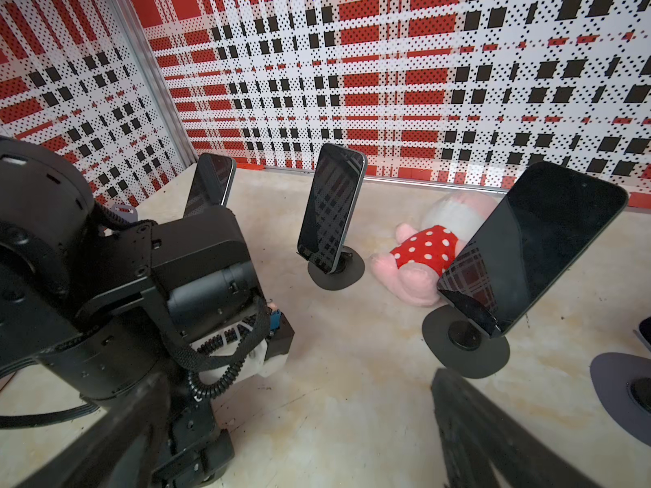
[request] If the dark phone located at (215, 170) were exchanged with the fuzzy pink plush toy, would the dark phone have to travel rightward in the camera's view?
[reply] Yes
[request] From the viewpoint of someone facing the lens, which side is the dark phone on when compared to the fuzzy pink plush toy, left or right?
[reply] Right
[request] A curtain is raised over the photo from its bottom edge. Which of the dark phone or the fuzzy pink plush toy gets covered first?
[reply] The fuzzy pink plush toy
